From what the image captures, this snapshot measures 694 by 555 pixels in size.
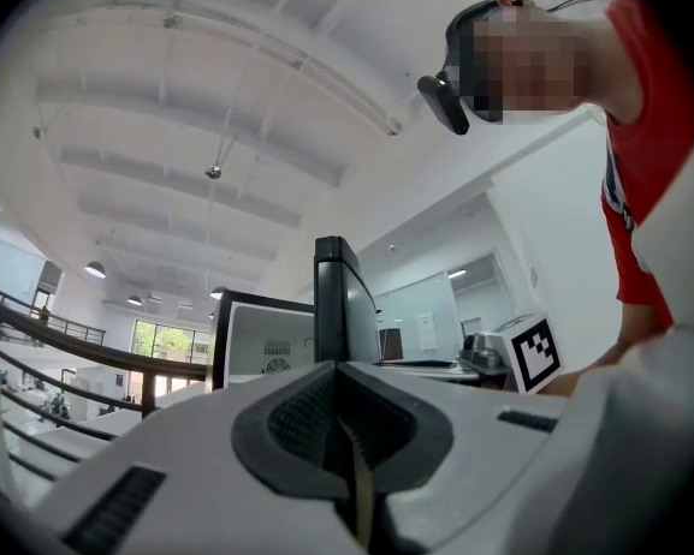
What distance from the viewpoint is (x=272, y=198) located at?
313.4cm

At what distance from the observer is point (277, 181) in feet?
9.161

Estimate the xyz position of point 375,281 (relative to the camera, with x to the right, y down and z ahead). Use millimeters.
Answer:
(735, 108, 4602)

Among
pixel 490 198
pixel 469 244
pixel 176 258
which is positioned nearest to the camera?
pixel 490 198

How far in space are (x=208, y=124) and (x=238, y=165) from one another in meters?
0.829

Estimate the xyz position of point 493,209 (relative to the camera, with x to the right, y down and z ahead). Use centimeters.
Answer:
(242.5, -110.3, 246.0)

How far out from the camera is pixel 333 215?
2.716 m

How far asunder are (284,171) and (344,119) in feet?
4.089

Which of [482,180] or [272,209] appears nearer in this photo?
[482,180]

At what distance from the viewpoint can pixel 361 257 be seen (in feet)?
7.282

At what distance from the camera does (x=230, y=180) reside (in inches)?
101.41

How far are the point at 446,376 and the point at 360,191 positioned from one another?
2483 mm

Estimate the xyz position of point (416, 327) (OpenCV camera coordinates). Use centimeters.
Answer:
(141.9, 101.3, 352.5)

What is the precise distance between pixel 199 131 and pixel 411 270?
4.399 m

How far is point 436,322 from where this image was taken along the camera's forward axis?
10.574 feet

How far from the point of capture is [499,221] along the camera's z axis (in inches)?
94.98

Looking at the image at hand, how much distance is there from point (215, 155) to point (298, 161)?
1.335 m

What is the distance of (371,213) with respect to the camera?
2.042 m

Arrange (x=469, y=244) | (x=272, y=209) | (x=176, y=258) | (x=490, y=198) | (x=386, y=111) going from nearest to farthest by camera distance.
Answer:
1. (x=386, y=111)
2. (x=490, y=198)
3. (x=469, y=244)
4. (x=272, y=209)
5. (x=176, y=258)

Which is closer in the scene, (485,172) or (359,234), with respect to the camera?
(485,172)

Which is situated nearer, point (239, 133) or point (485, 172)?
point (485, 172)

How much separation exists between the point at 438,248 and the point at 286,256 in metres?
3.296

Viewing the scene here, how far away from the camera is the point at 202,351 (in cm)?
516.6
